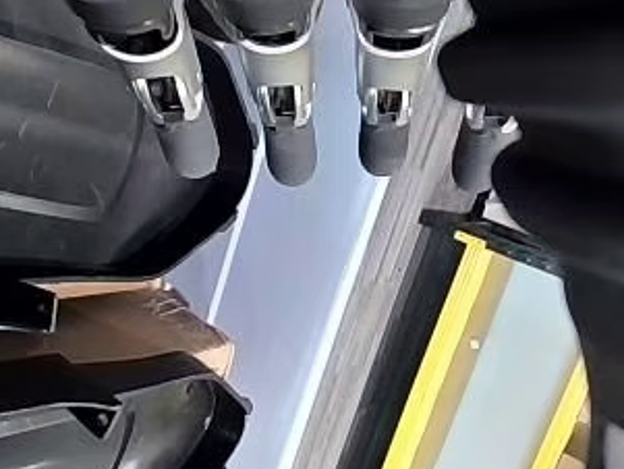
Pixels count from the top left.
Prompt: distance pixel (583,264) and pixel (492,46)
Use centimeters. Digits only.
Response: 2.2

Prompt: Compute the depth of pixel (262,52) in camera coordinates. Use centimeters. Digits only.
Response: 14.8

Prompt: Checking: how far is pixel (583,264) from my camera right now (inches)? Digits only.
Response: 2.4

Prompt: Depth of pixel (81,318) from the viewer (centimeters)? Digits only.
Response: 33.5

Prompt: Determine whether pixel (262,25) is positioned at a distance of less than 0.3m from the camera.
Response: yes

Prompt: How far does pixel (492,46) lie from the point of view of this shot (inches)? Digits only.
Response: 2.5

